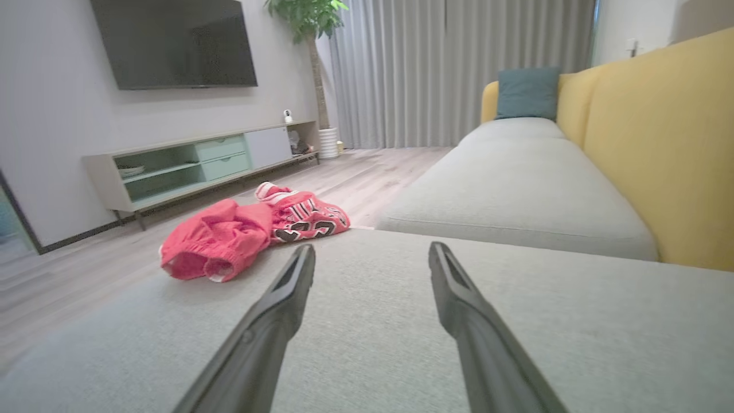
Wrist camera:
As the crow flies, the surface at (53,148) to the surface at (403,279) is 2.36 m.
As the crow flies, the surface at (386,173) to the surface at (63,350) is 2.39 m.
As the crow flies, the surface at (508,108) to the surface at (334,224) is 2.43 m.
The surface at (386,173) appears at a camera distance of 2.56 m.
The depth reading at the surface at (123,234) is 1.79 m.
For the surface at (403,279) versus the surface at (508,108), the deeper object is the surface at (508,108).
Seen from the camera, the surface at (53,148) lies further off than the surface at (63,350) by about 1.27 m.
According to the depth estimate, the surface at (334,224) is 0.52 m from the camera.
